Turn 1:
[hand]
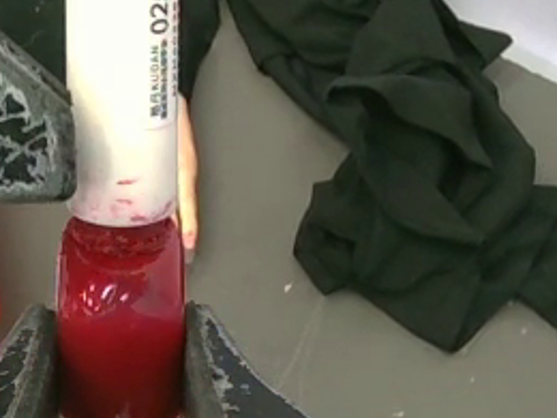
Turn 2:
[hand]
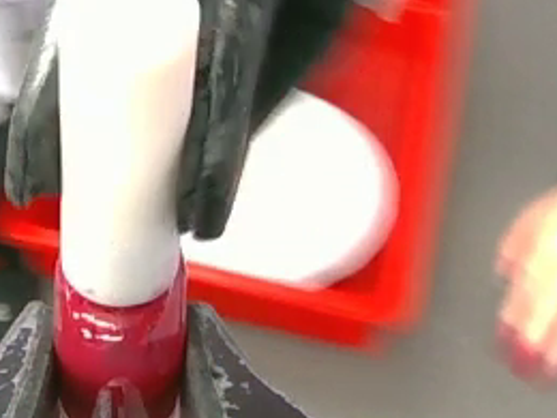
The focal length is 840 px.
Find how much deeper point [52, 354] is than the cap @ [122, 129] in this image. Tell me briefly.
It's 0.03 m farther away.
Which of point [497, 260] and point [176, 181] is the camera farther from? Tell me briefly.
My answer is point [497, 260].
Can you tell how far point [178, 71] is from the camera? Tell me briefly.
The depth is 0.09 m.
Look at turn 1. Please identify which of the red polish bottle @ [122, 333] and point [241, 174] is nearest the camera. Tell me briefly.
It's the red polish bottle @ [122, 333].
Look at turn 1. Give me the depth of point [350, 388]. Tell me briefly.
Its depth is about 0.55 m.
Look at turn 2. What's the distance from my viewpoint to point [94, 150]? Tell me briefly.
Looks like 0.09 m.
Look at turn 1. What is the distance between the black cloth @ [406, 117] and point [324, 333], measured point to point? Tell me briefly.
roughly 0.15 m
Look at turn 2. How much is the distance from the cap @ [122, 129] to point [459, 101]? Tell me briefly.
Roughly 0.73 m in a straight line.
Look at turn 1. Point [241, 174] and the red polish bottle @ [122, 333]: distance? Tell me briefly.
roughly 0.54 m
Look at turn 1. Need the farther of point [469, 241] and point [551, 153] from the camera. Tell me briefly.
point [551, 153]
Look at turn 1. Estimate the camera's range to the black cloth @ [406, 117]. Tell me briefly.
It's 0.58 m away.
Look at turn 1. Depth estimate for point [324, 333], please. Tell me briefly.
The depth is 0.57 m.
